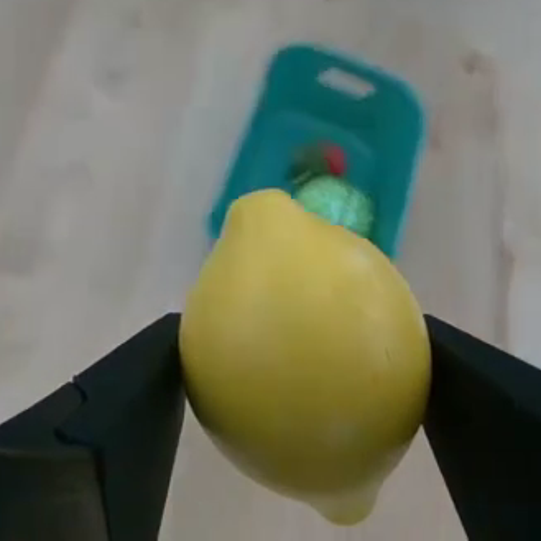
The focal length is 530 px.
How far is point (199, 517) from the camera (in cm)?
28.3
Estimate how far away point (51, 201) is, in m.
0.328
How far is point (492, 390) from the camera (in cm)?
7.6
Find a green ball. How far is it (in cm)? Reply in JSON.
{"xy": [326, 196], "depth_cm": 31.2}
